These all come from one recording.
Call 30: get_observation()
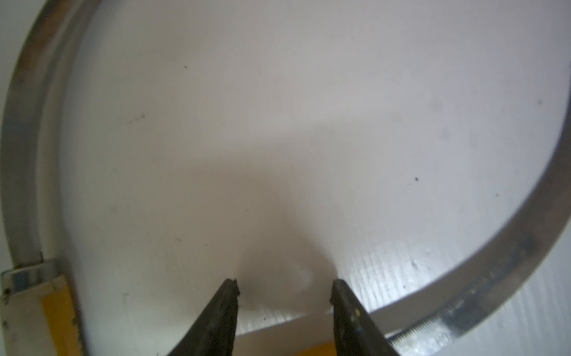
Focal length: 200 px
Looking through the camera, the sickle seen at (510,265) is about 9 centimetres away.
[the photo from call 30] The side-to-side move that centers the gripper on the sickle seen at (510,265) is 10 centimetres to the right.
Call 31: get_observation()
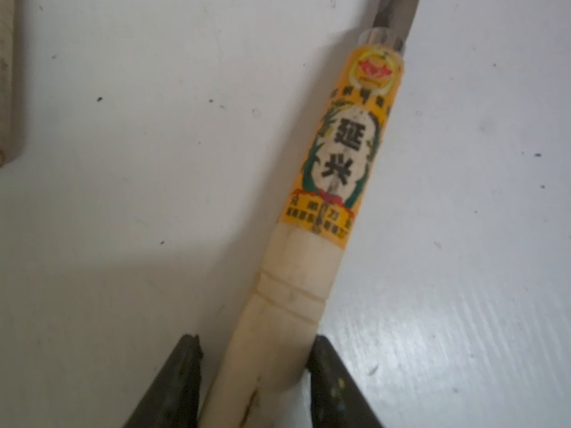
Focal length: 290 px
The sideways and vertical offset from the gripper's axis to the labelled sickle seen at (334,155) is 2 centimetres to the right and 6 centimetres up.
